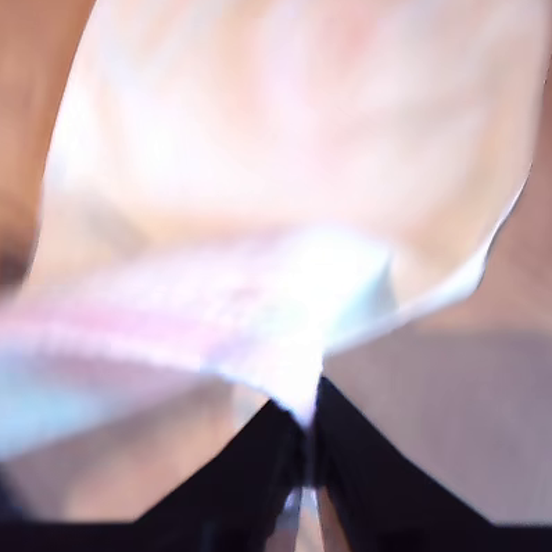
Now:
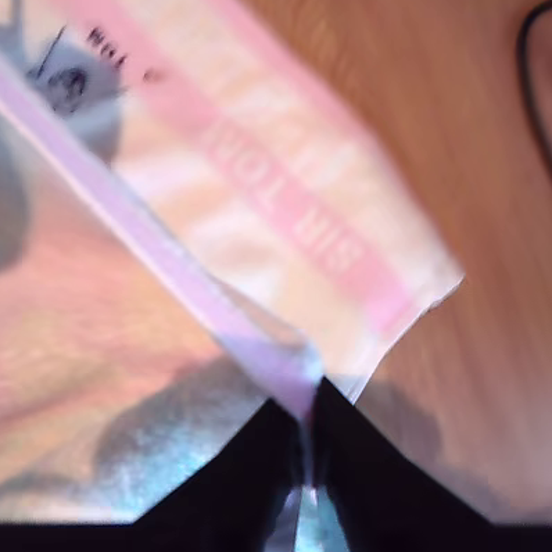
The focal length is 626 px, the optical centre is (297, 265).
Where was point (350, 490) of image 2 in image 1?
on the gripper
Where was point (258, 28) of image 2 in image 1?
out of view
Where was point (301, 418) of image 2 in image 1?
on the gripper
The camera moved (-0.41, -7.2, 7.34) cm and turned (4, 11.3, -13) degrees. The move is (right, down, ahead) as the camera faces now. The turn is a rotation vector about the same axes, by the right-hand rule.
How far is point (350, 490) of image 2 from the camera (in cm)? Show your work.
Match in image 1: it moves with the camera, so can't triangulate
Depth ≈ 8.9 cm
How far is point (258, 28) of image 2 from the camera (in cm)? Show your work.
Match in image 1: out of view, so can't triangulate
Depth ≈ 27.9 cm
